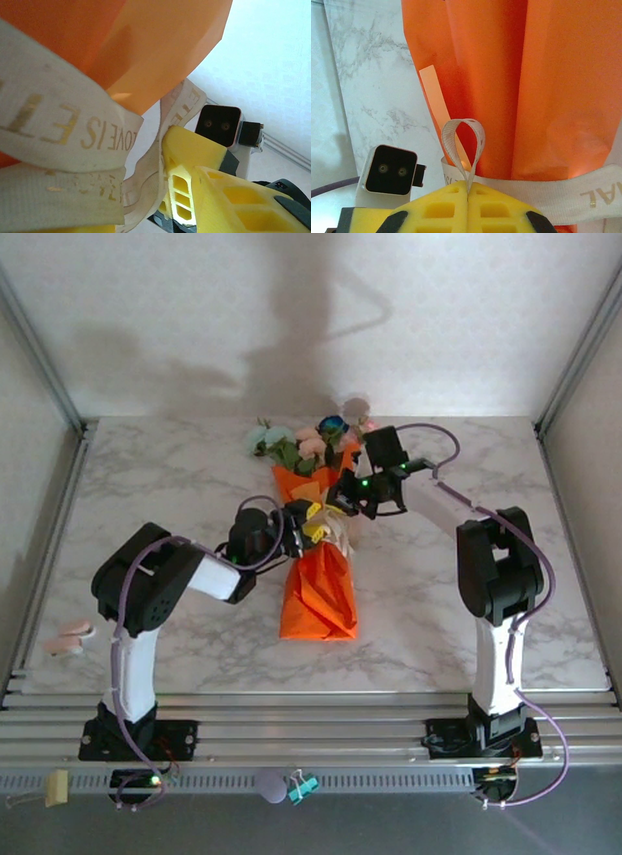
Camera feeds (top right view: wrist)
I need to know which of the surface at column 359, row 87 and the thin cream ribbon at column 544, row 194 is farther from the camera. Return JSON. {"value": "surface at column 359, row 87"}
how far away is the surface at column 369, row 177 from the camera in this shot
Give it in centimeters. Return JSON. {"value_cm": 15.0}
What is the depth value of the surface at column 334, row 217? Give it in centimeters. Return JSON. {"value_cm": 60.8}
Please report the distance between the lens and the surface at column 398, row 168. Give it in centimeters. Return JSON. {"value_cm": 16.7}
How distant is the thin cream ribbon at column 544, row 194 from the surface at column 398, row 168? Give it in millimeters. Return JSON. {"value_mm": 121}
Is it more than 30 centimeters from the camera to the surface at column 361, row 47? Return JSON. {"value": true}
